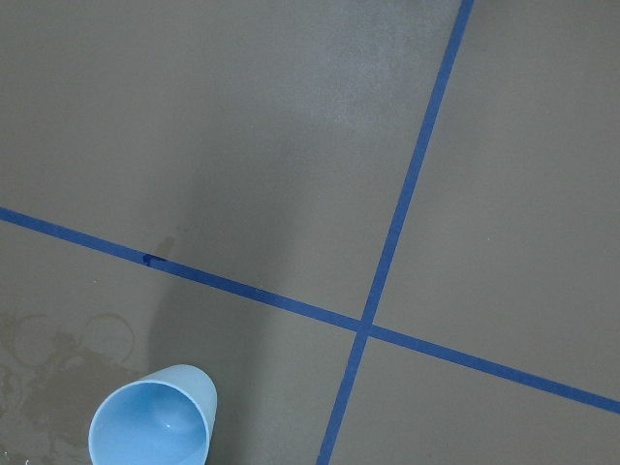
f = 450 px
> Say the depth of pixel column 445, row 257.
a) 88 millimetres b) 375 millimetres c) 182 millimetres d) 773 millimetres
b) 375 millimetres
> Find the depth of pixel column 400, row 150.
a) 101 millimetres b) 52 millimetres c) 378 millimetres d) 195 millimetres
c) 378 millimetres
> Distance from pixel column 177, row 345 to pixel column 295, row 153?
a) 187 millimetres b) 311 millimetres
a) 187 millimetres
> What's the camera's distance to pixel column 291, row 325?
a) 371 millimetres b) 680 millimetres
a) 371 millimetres
